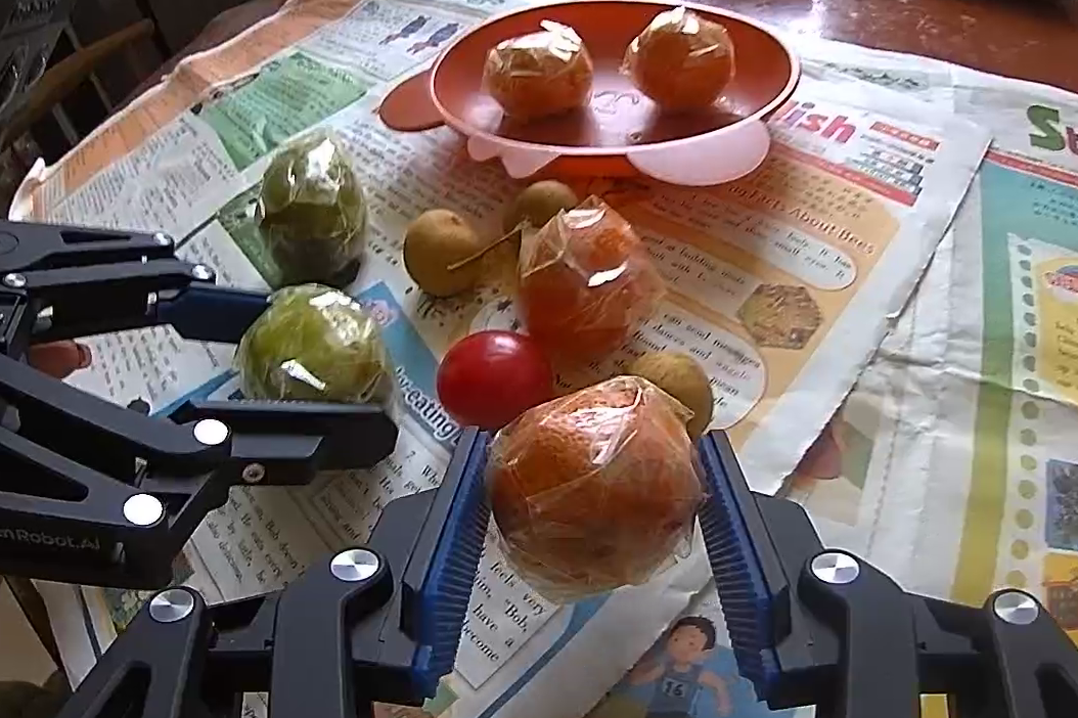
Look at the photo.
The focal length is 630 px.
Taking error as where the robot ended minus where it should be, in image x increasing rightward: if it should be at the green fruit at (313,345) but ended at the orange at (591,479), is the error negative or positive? Positive.
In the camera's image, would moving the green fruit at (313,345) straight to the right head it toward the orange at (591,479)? Yes.
